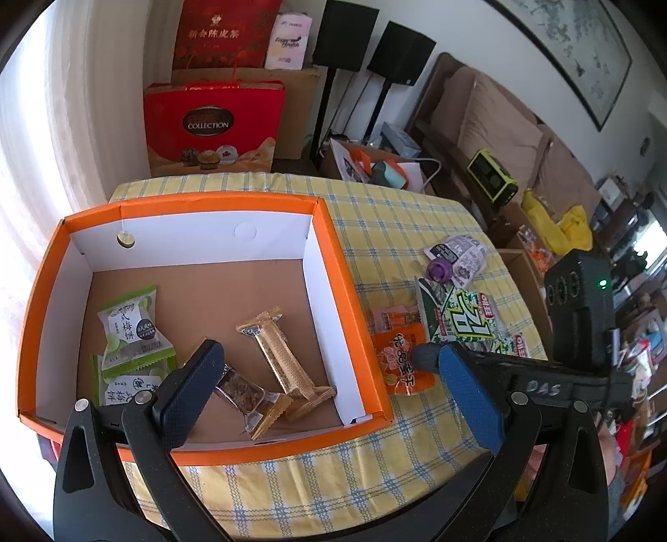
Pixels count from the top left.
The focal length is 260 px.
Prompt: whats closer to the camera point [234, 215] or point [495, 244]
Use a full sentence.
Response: In the comparison between point [234, 215] and point [495, 244], the closer to the camera is point [234, 215].

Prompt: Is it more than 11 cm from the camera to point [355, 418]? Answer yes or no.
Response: yes

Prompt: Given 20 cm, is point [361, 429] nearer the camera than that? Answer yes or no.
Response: yes

